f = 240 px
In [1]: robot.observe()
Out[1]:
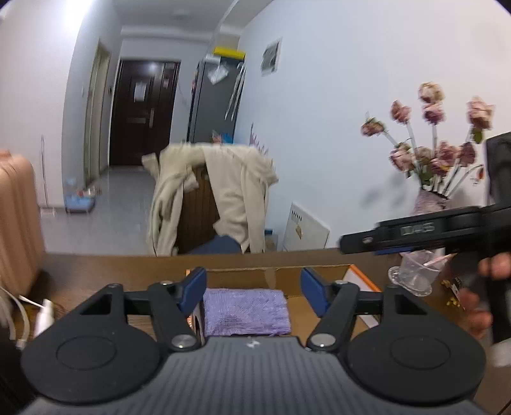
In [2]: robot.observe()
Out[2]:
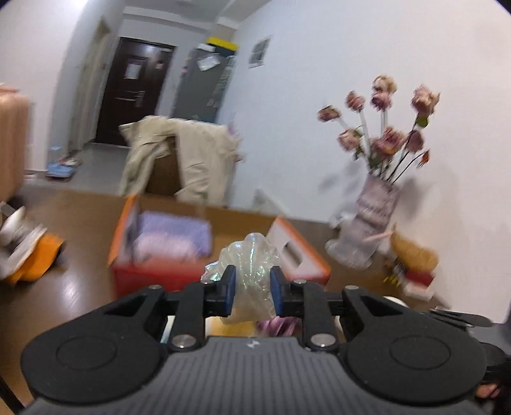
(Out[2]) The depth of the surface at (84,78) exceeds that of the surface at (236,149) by 126cm.
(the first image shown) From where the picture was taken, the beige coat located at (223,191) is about 102cm away.
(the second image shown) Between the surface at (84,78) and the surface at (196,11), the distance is 209cm.
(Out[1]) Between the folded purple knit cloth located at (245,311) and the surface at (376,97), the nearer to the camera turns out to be the folded purple knit cloth located at (245,311).
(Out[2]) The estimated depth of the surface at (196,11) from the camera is 280cm.
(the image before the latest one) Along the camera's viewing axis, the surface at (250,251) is 109cm out.
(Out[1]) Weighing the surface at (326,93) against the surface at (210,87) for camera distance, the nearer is the surface at (326,93).
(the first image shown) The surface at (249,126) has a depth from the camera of 238cm.
